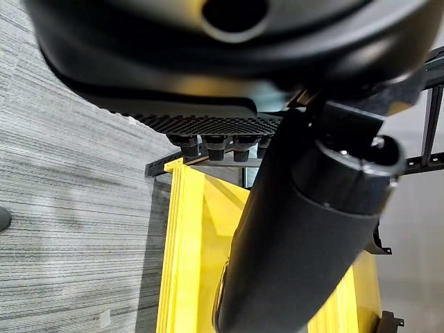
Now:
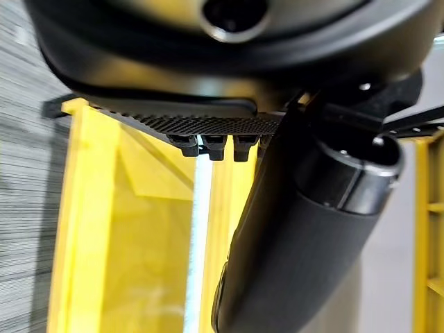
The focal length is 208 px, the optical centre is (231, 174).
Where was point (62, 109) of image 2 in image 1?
[164, 169]
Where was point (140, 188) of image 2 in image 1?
[220, 227]
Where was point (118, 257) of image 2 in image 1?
[206, 295]
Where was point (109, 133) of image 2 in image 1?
[196, 183]
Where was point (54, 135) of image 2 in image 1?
[153, 189]
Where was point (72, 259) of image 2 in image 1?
[174, 295]
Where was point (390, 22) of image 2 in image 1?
on the gripper
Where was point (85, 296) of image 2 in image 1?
[183, 332]
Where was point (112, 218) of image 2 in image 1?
[201, 257]
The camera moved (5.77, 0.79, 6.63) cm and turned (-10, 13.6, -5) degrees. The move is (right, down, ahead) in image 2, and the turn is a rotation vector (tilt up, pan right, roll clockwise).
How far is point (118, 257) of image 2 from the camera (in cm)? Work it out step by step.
Match in image 1: (206, 295)
Lens distortion: small
Corrected for the turn = (206, 295) rotated by (10, -13.6, 5) degrees = (149, 252)
Parallax in x = 149 − 118 = 31 px
Pixels from centre = 149 − 231 = -82 px
Depth = (focal length × move right − pixels from centre × move ahead) ÷ parallax = (208 × 5.77 − (-82) × 6.63) ÷ 31 = (1200.16 − (-543.66)) ÷ 31 = 1743.82 ÷ 31 = 56.3 cm
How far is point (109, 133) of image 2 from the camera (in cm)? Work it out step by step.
Match in image 1: (196, 183)
Lens distortion: small
Corrected for the turn = (196, 183) rotated by (10, -13.6, 5) degrees = (142, 140)
Parallax in x = 142 − 109 = 33 px
Pixels from centre = 142 − 231 = -89 px
Depth = (focal length × move right − pixels from centre × move ahead) ÷ parallax = (208 × 5.77 − (-89) × 6.63) ÷ 33 = (1200.16 − (-590.07)) ÷ 33 = 1790.23 ÷ 33 = 54.2 cm
